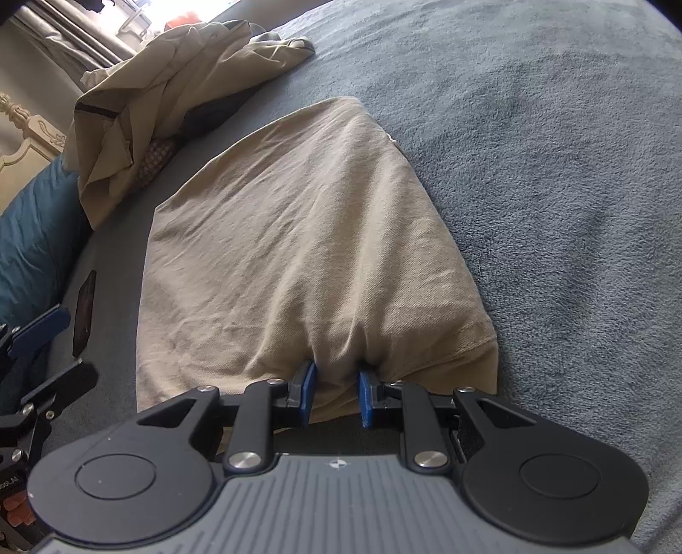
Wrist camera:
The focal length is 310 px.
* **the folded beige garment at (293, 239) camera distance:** 19.1cm
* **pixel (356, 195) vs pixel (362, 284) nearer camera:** pixel (362, 284)
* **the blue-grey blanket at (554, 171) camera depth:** 15.7cm
